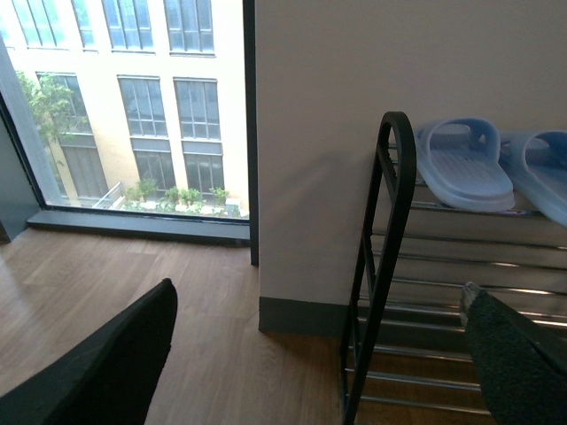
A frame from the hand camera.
fingers to the pale blue slide at <457, 150> forward along the approach axis	35.2 cm
left/right shift for the pale blue slide at <457, 150>	Right by 21.2 cm
